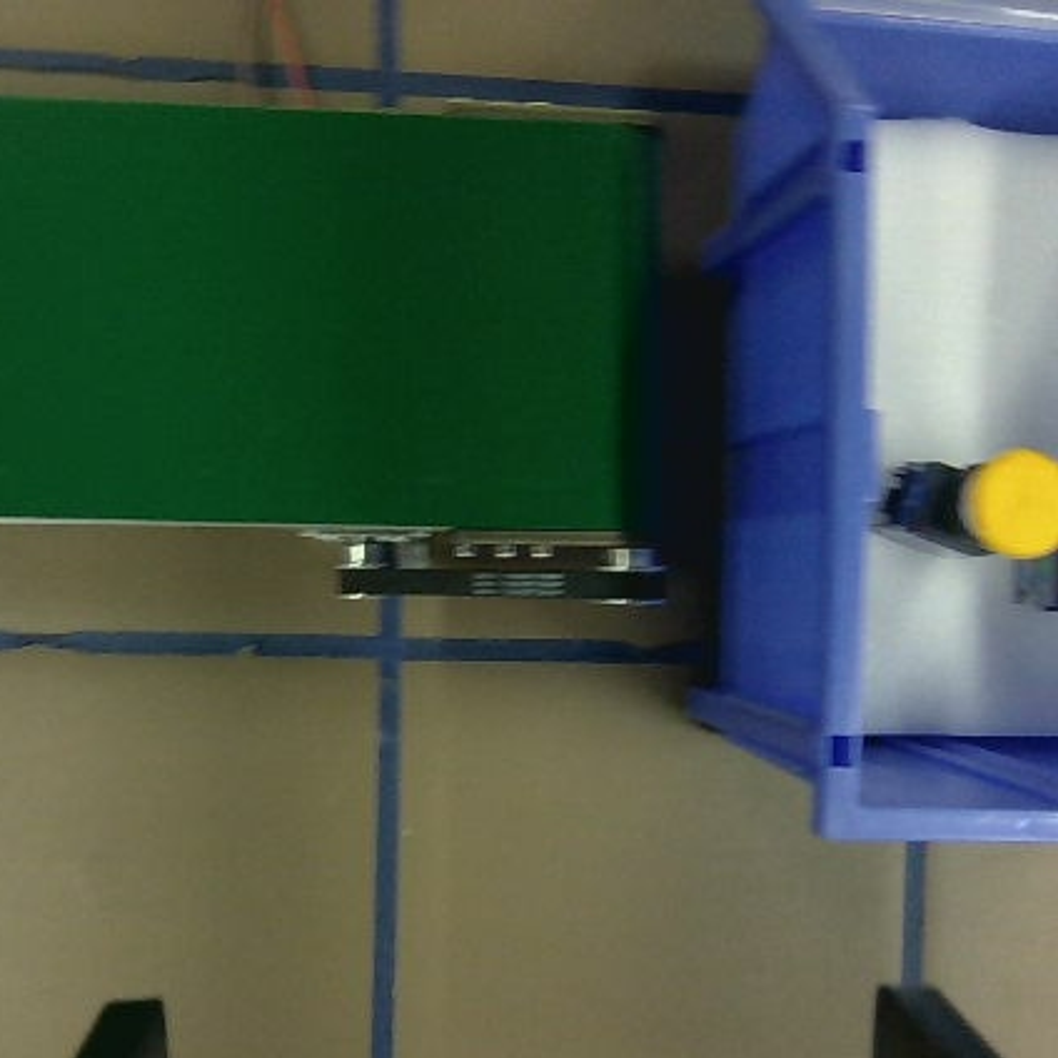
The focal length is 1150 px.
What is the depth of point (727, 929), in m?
0.501
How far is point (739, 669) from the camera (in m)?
0.470
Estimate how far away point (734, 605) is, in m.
0.476
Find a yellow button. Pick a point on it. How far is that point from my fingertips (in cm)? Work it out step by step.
Where the fingertips would meet: pixel (514, 1025), depth: about 16.0 cm
Yellow button: pixel (1016, 500), depth: about 41.0 cm
Ahead = object depth - fingertip depth = 41.0 - 16.0 = 25.0 cm
Right of the fingertips: about 19.6 cm
Down from the fingertips: about -9.2 cm
Straight-line distance = sqrt(ahead^2 + right^2 + down^2) = sqrt(25.0^2 + 19.6^2 + (-9.2)^2) = 33.1 cm
